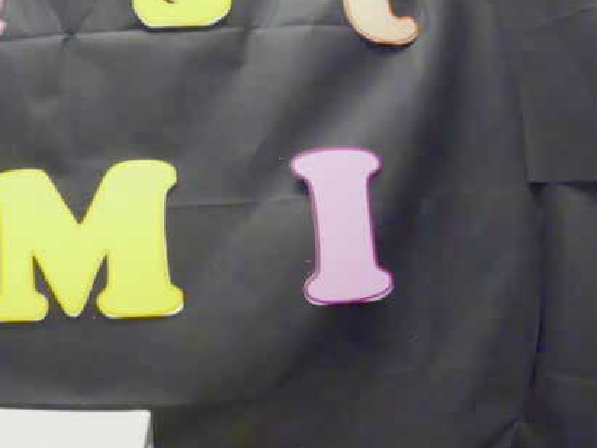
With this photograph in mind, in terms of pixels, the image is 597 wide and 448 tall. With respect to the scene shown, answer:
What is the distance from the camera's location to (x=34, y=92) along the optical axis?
735 mm

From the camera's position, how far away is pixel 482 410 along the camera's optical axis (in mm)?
862

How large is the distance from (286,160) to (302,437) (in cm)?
58.1

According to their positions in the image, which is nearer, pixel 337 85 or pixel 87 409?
pixel 87 409

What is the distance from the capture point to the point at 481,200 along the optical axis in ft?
2.88

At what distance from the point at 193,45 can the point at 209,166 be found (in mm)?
276

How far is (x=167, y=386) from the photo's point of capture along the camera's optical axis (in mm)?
754

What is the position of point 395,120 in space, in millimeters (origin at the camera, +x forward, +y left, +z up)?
(863, -195, 224)

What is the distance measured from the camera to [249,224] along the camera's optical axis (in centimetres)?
81.0

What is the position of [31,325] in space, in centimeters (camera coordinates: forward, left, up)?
(70.2, 46.6, -19.9)

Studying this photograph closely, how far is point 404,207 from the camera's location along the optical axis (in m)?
0.85

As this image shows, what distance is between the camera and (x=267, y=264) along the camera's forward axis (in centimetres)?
80.8

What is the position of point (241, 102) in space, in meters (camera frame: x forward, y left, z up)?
(0.839, 0.094, 0.256)

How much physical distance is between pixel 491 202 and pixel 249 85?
53.0 centimetres

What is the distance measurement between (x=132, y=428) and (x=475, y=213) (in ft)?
2.42

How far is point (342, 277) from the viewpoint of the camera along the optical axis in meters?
0.82

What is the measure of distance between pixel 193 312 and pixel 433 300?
45.0 cm

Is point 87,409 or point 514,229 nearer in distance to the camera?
point 87,409

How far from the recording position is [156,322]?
2.492 feet

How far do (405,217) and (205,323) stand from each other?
1.400ft
